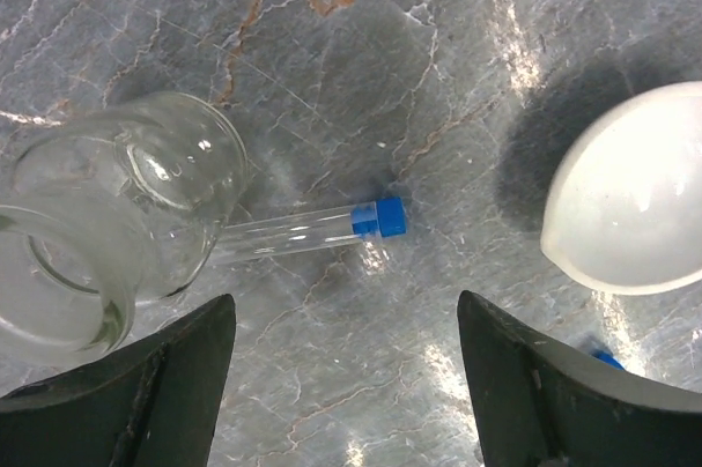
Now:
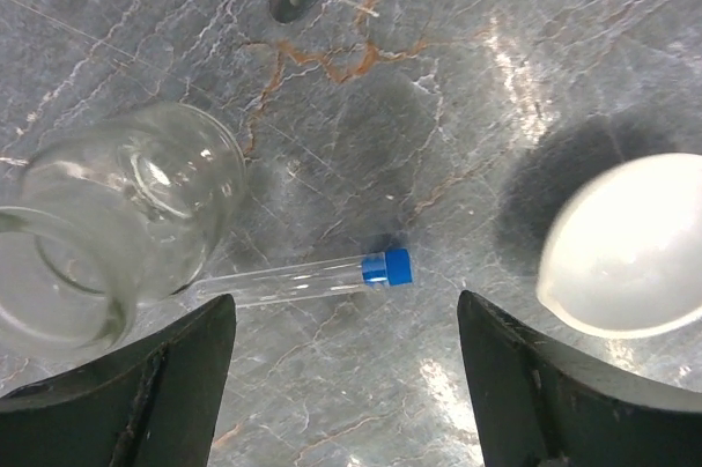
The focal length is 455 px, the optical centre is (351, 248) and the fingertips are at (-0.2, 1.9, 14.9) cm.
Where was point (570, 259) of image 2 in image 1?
[577, 209]
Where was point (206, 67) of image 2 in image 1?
out of view
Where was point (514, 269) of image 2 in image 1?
[516, 224]
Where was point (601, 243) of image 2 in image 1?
[612, 190]
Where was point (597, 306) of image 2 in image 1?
[607, 260]
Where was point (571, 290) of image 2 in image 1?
[579, 243]
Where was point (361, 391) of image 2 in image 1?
[354, 359]
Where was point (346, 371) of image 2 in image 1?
[338, 338]
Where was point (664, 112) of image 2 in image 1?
[681, 44]
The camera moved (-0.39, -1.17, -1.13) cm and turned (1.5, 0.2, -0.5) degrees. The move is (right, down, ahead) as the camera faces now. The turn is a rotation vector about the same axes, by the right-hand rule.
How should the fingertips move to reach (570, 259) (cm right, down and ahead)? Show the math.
In image 1: (577, 209)
Lens distortion: small
Without the rotation = (577, 209) rotated by (-1.5, -0.2, 0.5) degrees = (575, 223)
Disparity in y = 223 - 259 = -36 px
Pixels from centre = 223 - 248 = -25 px
Depth = (focal length × move down - pixels from centre × move ahead) / disparity = (455 × (-1.17) - (-25) × (-1.13)) / (-36) = (-532.35 - 28.25) / (-36) = -560.6 / (-36) = 15.6 cm
Right of the camera = (x - centre x) × depth / focal length = (570 - 351) × 15.6 / 455 = 7.5 cm
Down from the camera = (y - centre y) × depth / focal length = (259 - 248) × 15.6 / 455 = 0.4 cm
Offset = (right, down, depth) - fingertips = (7.5, 0.4, 15.6) - (-0.2, 1.9, 14.9) = (7.7, -1.5, 0.7) cm
Between the fingers? no
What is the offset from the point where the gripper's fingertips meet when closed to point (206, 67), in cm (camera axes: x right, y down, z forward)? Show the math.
In image 1: out of view, so can't triangulate
Estimated depth ≈ 14.0 cm
Right of the camera = (x - centre x) × depth / focal length = (206 - 351) × 14.0 / 455 = -4.5 cm
Down from the camera = (y - centre y) × depth / focal length = (67 - 248) × 14.0 / 455 = -5.6 cm
Offset = (right, down, depth) - fingertips = (-4.5, -5.6, 14.0) - (-0.2, 1.9, 14.9) = (-4.3, -7.5, -0.9) cm
Between the fingers? no
